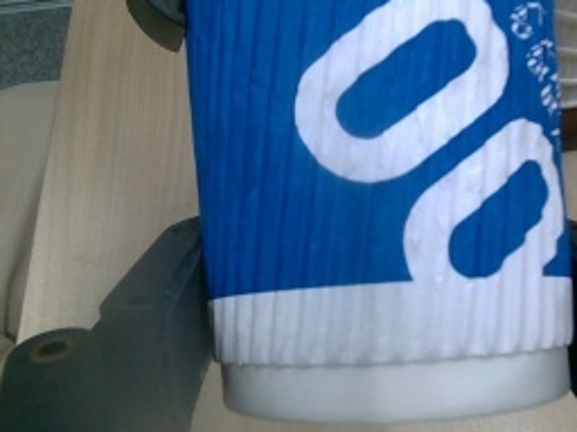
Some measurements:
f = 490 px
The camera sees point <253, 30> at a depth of 6.4 centimeters.
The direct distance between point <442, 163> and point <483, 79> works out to 1.2 centimeters.
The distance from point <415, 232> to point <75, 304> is 16.7 centimeters.
